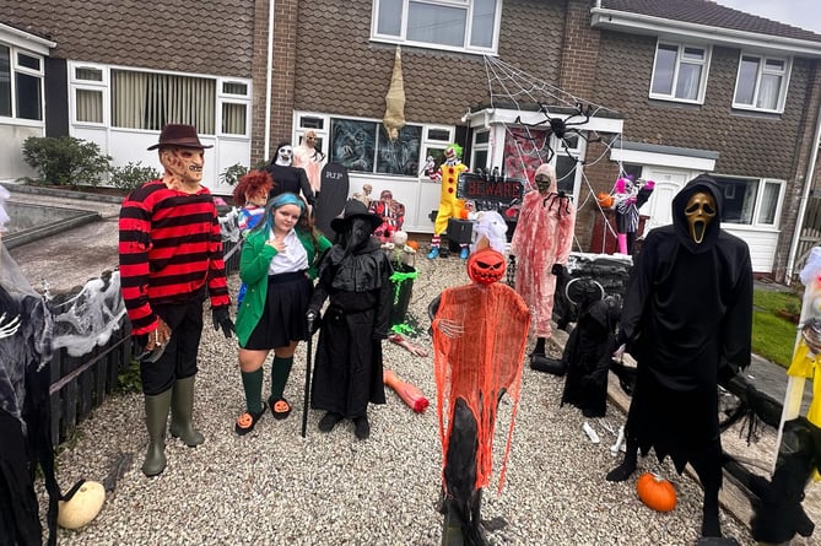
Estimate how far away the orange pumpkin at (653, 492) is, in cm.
324.2
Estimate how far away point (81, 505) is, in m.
2.654
